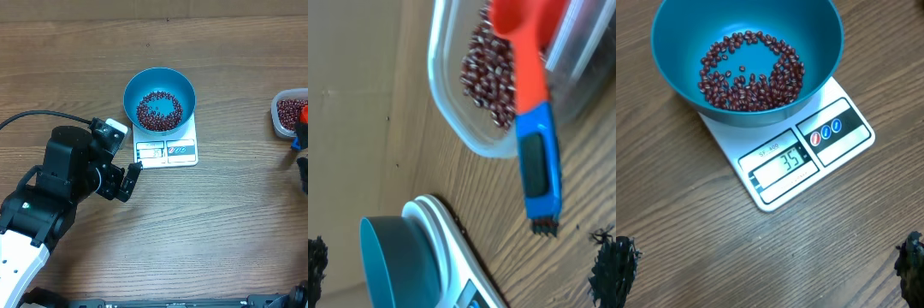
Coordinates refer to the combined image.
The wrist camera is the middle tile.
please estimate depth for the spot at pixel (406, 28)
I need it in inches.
It's 16.4 in away.
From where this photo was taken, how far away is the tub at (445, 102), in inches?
Maybe 8.0 in.
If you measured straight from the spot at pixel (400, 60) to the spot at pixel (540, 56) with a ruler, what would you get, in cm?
Around 37.7 cm, point to point.
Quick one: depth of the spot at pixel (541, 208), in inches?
Roughly 4.3 in.
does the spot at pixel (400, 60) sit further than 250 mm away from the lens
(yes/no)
yes
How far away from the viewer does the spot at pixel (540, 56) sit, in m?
I'd say 0.119 m.
